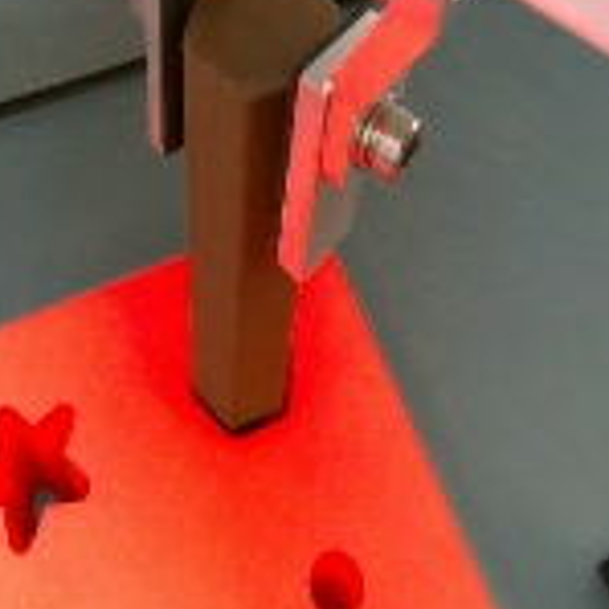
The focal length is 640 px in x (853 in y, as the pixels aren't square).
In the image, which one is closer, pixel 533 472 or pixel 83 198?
pixel 533 472

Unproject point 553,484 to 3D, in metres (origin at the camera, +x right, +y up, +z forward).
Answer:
(0.092, -0.051, 0.256)

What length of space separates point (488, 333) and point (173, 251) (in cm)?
13.8

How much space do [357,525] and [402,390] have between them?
0.084 meters

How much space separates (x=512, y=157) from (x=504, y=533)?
147 millimetres

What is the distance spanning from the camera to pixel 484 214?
31.2 centimetres

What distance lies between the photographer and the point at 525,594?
0.777ft

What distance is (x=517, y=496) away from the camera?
0.252 meters

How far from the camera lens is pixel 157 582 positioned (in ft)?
0.574

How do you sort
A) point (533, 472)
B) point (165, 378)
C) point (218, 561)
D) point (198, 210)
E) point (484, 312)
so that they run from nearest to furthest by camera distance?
1. point (198, 210)
2. point (218, 561)
3. point (165, 378)
4. point (533, 472)
5. point (484, 312)

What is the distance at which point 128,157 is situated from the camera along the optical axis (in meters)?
0.307

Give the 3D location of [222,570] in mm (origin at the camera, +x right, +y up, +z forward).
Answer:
(-23, -56, 179)

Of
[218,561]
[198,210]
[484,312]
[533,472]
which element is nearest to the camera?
[198,210]

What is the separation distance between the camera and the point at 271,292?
16.0 cm

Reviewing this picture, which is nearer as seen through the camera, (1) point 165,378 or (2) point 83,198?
(1) point 165,378

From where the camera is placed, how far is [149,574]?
176mm

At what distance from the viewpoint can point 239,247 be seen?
144 mm

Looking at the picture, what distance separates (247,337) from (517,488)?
0.135 metres

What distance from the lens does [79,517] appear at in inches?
7.09

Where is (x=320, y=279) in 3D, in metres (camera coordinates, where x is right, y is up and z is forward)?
(0.005, 0.006, 0.226)

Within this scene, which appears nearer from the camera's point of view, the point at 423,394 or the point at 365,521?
the point at 365,521

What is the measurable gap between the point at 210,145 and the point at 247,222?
15mm

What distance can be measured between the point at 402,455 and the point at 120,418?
0.087 m
